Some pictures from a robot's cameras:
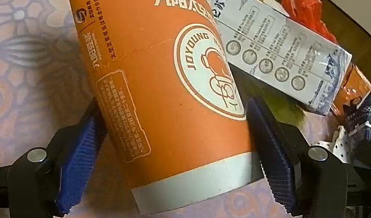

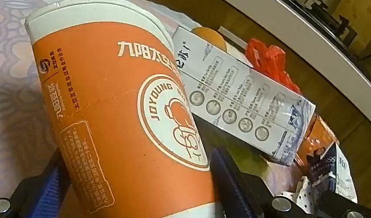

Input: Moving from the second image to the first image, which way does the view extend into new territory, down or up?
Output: down
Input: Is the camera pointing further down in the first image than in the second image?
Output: yes
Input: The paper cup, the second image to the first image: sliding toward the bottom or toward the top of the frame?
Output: toward the top
